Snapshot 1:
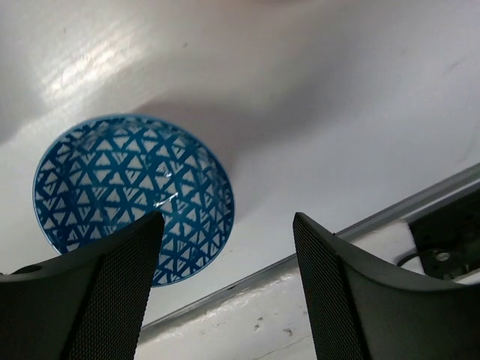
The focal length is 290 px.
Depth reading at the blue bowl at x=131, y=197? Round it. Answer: Around 22 centimetres.
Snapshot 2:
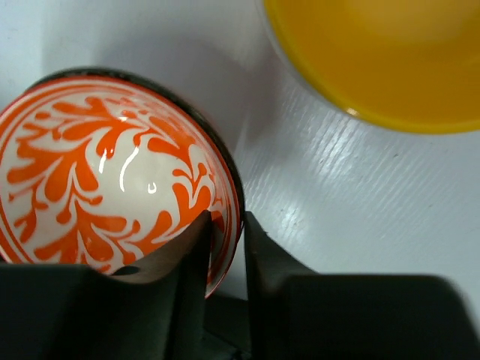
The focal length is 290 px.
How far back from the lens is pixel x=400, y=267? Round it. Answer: 20 centimetres, roughly.
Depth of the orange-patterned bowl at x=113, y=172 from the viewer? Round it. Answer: Depth: 16 centimetres.
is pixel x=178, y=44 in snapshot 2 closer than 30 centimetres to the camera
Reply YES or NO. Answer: YES
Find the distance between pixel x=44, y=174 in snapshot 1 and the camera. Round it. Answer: 16 centimetres from the camera.
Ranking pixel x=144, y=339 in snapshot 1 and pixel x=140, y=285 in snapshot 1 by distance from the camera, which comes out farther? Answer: The farther one is pixel x=144, y=339 in snapshot 1.
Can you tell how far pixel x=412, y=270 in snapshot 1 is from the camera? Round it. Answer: Approximately 28 centimetres.
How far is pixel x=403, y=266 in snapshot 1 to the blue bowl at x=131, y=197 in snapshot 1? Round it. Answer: Around 25 centimetres.
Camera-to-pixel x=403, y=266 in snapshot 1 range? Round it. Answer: Its depth is about 27 centimetres.
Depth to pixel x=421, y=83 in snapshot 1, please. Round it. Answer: I'd estimate 22 centimetres.
